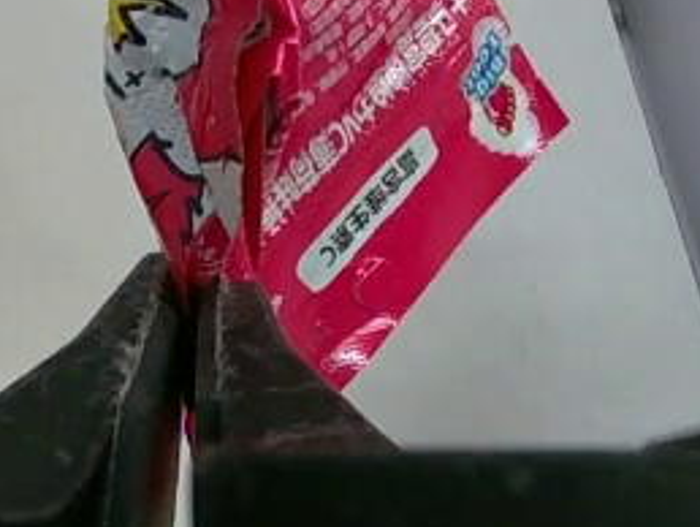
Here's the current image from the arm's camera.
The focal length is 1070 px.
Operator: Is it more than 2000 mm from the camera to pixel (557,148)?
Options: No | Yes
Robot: No
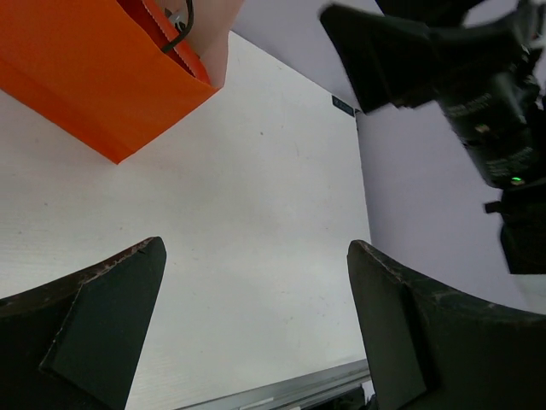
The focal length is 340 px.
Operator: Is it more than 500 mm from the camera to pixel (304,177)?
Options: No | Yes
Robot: Yes
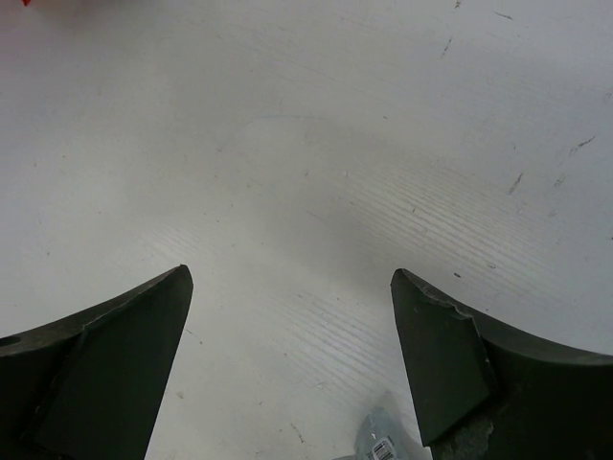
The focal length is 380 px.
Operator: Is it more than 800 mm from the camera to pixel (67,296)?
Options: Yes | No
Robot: No
